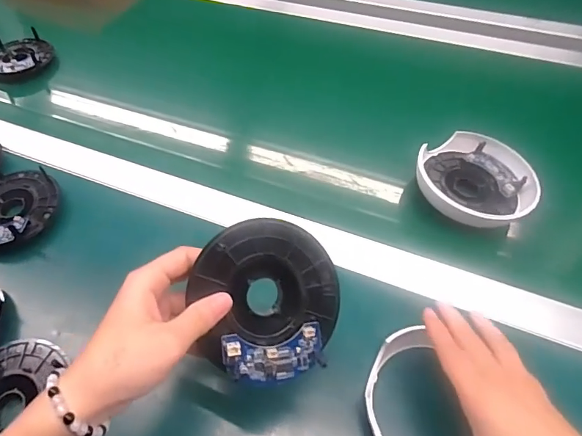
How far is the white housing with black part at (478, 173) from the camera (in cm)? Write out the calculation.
Edge pixels: (416, 180), (539, 180)
Physical size: about 13.7 cm
Size in pixels = 539 - 416 = 123 px
Focal length: about 420 px
Distance = focal length * physical size / size in pixels = 420 * 13.7 / 123 = 46.8 cm
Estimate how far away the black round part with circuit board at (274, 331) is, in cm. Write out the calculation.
Edge pixels: (263, 217), (262, 381)
Physical size: about 11.1 cm
Size in pixels = sqrt((263 - 262)^2 + (381 - 217)^2) = 164 px
Distance = focal length * physical size / size in pixels = 420 * 11.1 / 164 = 28.4 cm
